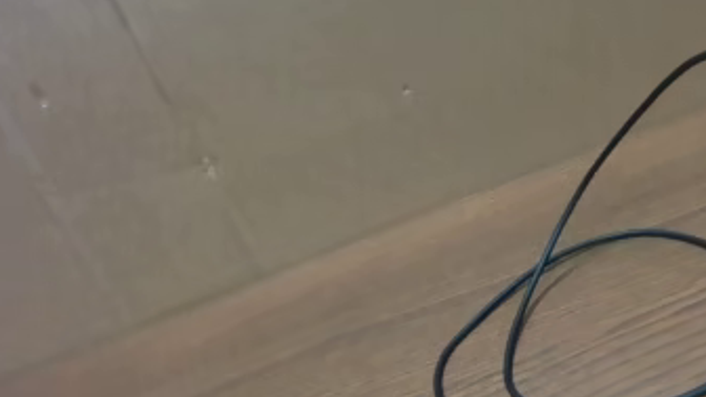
Of point x=227, y=286 and point x=431, y=385, the one sitting further away is point x=227, y=286.
The segment joining point x=431, y=385 and point x=227, y=286 has a length of 0.32 m.
Taking depth into account, point x=3, y=284 and point x=267, y=173 are 0.28 m apart.
Point x=402, y=169 and point x=267, y=244 sit about 0.15 m from each other.
